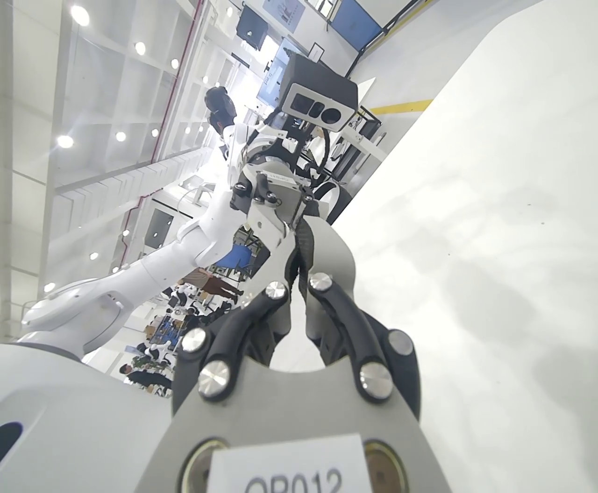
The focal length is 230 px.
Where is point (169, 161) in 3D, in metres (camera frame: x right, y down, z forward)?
(-3.389, -1.871, 5.277)

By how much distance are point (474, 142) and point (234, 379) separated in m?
0.432

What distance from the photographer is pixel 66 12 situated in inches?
93.72

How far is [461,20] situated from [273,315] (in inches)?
108.63

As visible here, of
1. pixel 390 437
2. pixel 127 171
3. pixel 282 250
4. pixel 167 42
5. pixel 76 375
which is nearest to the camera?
pixel 390 437

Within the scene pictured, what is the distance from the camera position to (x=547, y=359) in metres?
0.172

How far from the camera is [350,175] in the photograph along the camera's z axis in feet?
7.996

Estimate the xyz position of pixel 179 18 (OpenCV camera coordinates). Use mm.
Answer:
(-2323, -4055, 3890)

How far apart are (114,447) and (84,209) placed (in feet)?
16.585

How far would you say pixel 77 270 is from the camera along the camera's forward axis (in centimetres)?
427.0

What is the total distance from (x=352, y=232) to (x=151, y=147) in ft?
19.941

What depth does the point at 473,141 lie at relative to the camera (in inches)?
12.97

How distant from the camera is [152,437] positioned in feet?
0.974

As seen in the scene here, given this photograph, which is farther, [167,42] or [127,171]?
[127,171]

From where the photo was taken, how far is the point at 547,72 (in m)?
0.277

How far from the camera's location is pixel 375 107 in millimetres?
2608

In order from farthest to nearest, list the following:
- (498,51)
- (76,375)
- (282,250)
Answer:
(498,51)
(76,375)
(282,250)

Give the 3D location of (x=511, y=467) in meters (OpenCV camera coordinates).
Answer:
(0.161, 0.181, 0.160)

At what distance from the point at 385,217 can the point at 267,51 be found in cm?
589.3

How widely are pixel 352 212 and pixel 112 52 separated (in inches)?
187.62

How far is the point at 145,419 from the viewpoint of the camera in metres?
0.307

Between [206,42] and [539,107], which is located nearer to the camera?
[539,107]

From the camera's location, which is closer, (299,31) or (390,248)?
(390,248)
